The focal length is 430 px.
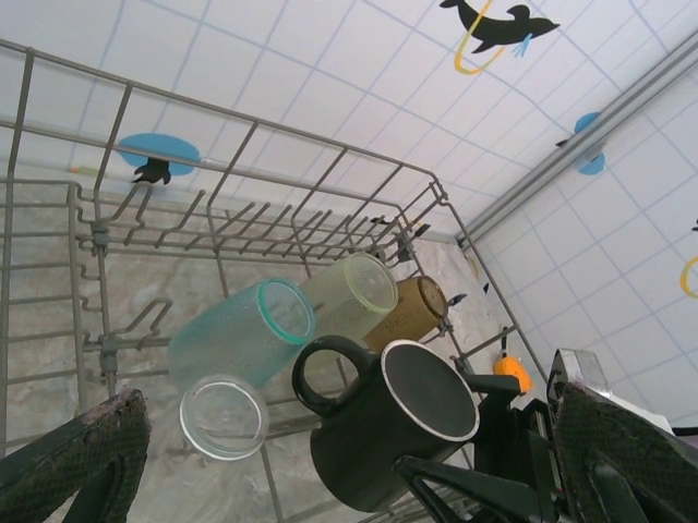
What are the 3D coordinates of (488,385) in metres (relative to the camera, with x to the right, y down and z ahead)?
(0.106, 0.092, 0.321)

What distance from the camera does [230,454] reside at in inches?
9.70

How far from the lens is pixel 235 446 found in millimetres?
252

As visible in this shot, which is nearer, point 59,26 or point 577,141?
point 59,26

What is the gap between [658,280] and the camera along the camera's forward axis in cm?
66.3

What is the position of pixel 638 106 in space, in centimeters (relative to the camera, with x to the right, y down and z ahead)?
(46.8, -25.3, 68.0)

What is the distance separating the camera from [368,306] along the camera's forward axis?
339 mm

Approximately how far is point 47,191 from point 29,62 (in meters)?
0.146

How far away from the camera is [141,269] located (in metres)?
0.421

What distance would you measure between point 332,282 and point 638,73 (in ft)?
2.106

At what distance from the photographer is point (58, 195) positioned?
0.400 metres

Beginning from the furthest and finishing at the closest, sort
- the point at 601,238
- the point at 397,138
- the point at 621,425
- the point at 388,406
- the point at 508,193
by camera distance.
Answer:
the point at 508,193 → the point at 601,238 → the point at 397,138 → the point at 388,406 → the point at 621,425

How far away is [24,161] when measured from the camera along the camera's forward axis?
0.430 metres

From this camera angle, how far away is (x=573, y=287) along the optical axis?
2.486 ft

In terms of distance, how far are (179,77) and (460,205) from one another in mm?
560

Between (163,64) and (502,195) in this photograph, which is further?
(502,195)

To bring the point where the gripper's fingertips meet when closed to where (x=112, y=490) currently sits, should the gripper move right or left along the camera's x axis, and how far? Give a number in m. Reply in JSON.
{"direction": "left", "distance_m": 0.047}

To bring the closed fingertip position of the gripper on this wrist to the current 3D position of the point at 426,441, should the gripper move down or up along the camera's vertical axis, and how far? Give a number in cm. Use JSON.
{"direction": "down", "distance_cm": 7.3}

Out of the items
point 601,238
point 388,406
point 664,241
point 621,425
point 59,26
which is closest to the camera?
point 621,425

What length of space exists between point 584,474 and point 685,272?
2.364 ft

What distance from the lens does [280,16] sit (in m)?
0.405

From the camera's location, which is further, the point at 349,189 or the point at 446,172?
the point at 446,172

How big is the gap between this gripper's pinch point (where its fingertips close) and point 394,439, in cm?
18.3

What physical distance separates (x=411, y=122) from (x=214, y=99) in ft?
0.874

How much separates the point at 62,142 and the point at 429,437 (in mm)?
447

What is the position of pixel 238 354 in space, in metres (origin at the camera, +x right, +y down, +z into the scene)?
(-0.076, 0.063, 0.297)

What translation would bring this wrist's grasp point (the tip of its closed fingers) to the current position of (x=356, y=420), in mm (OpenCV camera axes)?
(4, 69, 183)
